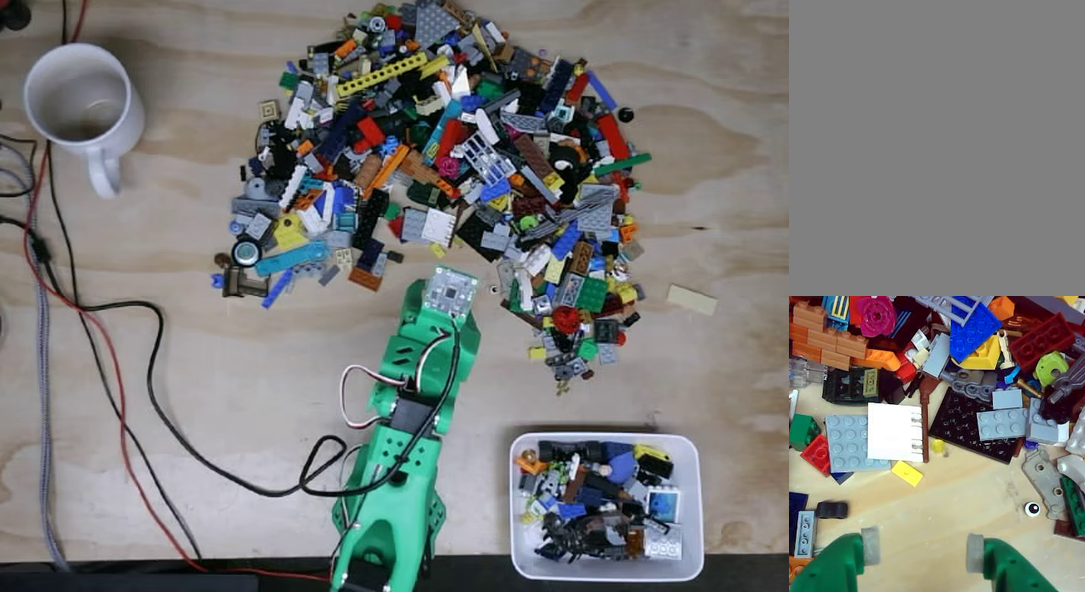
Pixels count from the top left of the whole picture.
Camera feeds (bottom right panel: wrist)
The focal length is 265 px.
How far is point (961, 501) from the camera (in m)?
0.20
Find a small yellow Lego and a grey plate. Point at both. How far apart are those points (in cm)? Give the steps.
Small yellow Lego: pixel (907, 473), depth ≈ 19.4 cm
Grey plate: pixel (849, 441), depth ≈ 19.0 cm
Gap in the image plane ≈ 4.7 cm
Depth gap = 19.4 - 19.0 = 0.4 cm
Straight-line distance = √(gap in the image plane² + depth gap²) = √(4.7² + 0.4²) = 4.7 cm
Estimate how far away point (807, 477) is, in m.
0.20
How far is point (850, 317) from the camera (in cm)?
18.7
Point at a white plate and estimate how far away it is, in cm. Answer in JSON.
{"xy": [894, 433], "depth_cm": 19.2}
